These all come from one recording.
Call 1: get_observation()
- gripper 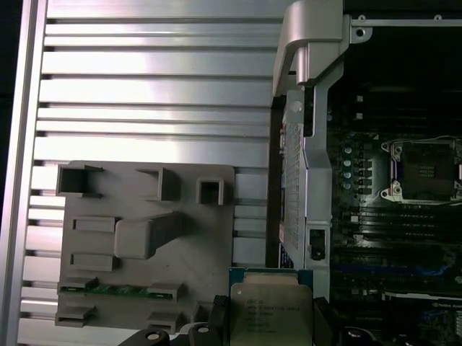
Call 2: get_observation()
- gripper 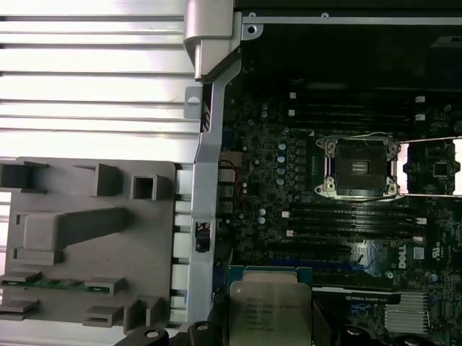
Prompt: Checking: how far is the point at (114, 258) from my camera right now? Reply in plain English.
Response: Approximately 35.5 cm.

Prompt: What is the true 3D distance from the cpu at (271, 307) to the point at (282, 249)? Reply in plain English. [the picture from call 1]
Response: 20.0 cm or so.

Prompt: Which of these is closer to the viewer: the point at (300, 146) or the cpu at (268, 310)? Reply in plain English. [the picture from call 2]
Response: Closer: the cpu at (268, 310)

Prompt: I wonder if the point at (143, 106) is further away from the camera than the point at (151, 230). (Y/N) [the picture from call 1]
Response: Y.

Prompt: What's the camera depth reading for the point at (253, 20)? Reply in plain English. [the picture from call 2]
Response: Estimated at 19.7 cm.

